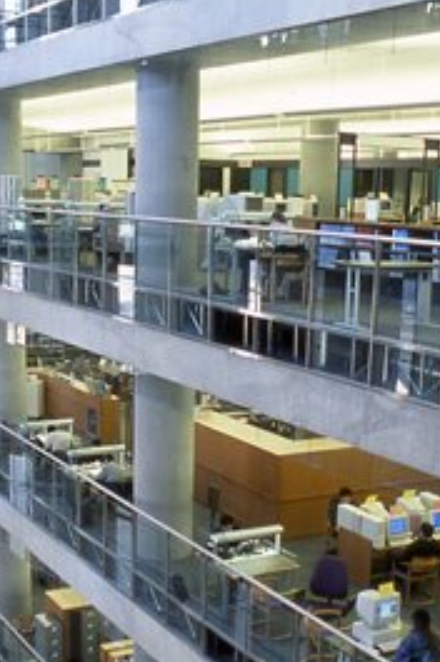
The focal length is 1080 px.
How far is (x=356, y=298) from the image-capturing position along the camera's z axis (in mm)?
6564

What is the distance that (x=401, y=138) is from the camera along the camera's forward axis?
15.7m

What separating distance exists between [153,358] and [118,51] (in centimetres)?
269

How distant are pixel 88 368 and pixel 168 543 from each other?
406 inches

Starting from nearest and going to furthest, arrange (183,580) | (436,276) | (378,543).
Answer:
1. (436,276)
2. (183,580)
3. (378,543)

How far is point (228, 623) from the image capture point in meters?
8.20

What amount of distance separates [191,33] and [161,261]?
5.79 feet

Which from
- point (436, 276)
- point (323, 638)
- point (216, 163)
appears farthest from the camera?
point (216, 163)

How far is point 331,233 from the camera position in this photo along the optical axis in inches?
264

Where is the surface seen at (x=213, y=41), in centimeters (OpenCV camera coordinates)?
(-3, -210, 830)

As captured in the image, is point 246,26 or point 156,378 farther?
point 156,378

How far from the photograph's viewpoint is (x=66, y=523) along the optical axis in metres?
11.3

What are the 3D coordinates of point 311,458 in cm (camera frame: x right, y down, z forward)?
(103, 143, 1203)

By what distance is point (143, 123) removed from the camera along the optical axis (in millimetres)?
9809

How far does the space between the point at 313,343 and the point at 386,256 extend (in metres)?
0.97

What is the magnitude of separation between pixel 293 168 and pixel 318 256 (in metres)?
13.1

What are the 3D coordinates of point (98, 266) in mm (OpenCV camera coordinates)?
(-1109, -578, 10194)

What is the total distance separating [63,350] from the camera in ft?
67.0

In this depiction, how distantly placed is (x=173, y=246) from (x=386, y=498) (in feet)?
14.6

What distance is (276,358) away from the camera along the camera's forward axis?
7500 mm

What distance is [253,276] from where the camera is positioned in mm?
7729

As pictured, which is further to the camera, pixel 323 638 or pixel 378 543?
pixel 378 543

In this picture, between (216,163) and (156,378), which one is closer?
(156,378)
